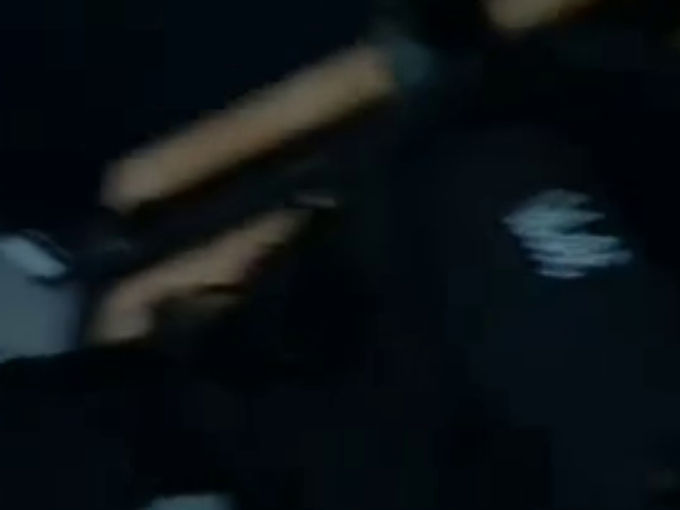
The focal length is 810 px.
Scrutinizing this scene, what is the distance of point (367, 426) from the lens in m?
0.39

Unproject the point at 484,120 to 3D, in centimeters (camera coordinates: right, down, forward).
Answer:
(7.1, -6.6, 39.8)

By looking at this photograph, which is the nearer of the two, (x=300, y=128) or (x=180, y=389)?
(x=180, y=389)

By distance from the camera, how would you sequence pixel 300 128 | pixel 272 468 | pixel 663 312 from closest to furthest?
pixel 663 312, pixel 272 468, pixel 300 128

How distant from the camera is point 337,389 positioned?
41.1 centimetres

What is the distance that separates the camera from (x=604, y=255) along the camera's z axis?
321mm

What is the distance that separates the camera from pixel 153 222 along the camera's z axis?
2.513 ft

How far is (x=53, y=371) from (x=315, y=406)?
0.14 m

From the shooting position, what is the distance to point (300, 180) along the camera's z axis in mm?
697

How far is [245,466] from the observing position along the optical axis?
421mm

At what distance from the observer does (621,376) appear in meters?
0.29

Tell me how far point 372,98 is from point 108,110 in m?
0.59

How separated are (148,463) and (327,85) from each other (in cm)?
45.9

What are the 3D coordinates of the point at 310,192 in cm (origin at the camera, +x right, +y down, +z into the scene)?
(-2.1, -5.0, 68.9)

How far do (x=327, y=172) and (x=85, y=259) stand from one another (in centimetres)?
23.4

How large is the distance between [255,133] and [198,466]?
0.42 meters

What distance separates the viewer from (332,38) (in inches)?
40.96

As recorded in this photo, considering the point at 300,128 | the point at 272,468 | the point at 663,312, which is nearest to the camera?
the point at 663,312

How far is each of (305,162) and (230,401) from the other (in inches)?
12.09

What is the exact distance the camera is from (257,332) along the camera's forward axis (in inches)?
18.22

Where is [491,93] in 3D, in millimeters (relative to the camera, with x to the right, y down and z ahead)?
(75, -80, 398)

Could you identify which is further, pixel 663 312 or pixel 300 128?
pixel 300 128

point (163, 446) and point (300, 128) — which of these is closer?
point (163, 446)
